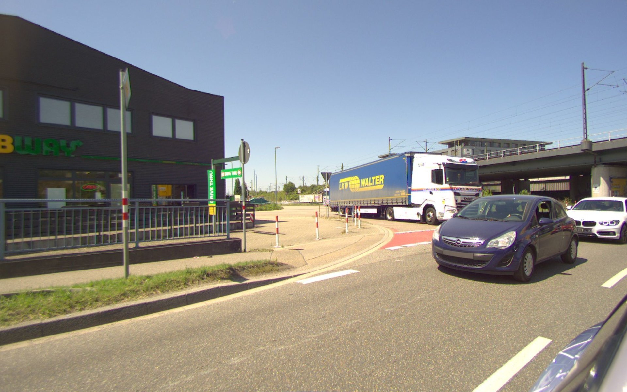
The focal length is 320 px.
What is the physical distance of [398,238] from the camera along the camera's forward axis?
1101 centimetres

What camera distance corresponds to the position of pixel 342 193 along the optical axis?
29.3 m

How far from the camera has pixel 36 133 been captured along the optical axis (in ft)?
42.6

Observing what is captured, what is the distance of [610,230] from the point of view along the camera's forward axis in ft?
33.0

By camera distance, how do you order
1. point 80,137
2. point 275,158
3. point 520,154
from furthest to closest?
point 275,158 → point 520,154 → point 80,137

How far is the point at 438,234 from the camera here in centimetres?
642

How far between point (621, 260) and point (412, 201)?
12.0 m

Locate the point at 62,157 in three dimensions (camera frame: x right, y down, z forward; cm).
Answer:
(-1035, -141, 1357)

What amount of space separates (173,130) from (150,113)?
1354 mm

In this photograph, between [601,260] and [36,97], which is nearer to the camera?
[601,260]

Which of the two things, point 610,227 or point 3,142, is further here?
point 3,142

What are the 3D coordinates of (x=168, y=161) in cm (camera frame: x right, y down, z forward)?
(-725, -154, 1675)

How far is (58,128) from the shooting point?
13504 millimetres

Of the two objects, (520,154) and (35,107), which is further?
(520,154)

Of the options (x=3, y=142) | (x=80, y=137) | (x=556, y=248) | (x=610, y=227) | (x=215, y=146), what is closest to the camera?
(x=556, y=248)

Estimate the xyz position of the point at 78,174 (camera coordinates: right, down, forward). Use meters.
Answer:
(-12.25, -0.90, 17.23)

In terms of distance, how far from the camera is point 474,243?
5.66m

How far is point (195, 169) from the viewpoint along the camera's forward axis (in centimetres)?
1785

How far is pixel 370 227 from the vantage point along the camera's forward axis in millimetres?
15479

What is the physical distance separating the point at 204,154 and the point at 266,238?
7942mm

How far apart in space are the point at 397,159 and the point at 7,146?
18883 mm

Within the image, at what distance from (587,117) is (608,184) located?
7081 mm

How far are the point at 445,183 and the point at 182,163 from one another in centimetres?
1388
